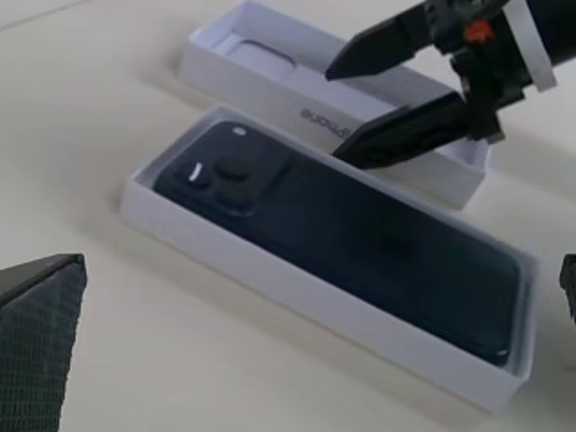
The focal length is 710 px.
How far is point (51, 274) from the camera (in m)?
0.092
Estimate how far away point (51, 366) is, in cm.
9.0
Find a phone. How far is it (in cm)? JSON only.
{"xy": [443, 279], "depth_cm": 29.4}
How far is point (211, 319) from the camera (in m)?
0.257
